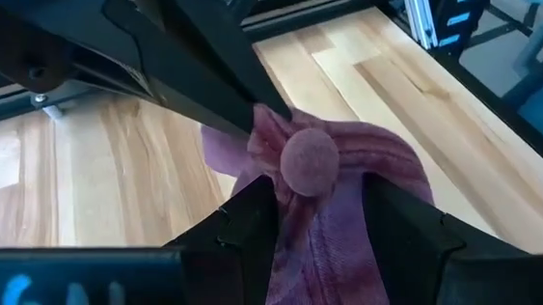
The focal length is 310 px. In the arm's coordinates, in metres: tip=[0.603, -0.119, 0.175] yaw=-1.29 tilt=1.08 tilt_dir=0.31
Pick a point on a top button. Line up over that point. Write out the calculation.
Top button: at (309, 154)
Where the gripper would land: (328, 188)
Error right in the image ≈ -0.006 m
Error up in the image ≈ -0.002 m
Image right, in the arm's axes = (cos(yaw), sin(yaw)) = (cos(-1.29), sin(-1.29)) = (0.277, -0.961)
Image up, in the arm's axes = (-sin(yaw), cos(yaw)) = (0.961, 0.277)
Move = error right × image right + error up × image up = -0.006 × (0.277, -0.961) + (-0.002) × (0.961, 0.277) = (-0.004, 0.005) m
Target = tip + move = (0.603, -0.119) + (-0.004, 0.005) = (0.599, -0.114) m
Length of the move = √((-0.004)² + 0.005²) = 0.006 m
Already lined up (within 0.02 m)? 0.006 < 0.02, so yes
